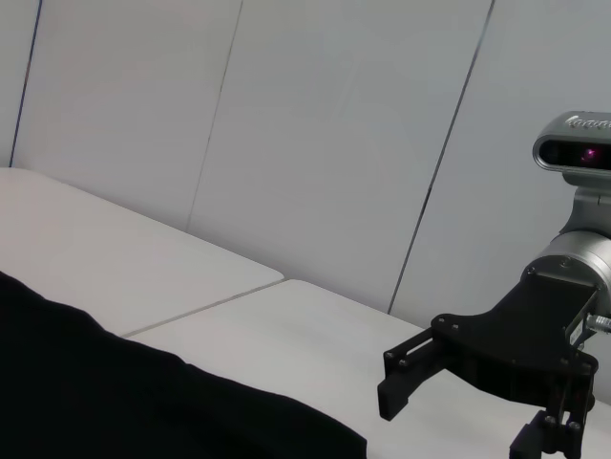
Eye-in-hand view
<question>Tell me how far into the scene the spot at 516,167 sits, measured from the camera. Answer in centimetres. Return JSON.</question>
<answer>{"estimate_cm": 82.6}</answer>
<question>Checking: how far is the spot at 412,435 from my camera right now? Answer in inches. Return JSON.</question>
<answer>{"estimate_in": 21.3}</answer>
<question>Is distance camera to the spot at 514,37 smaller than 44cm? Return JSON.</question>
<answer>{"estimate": false}</answer>
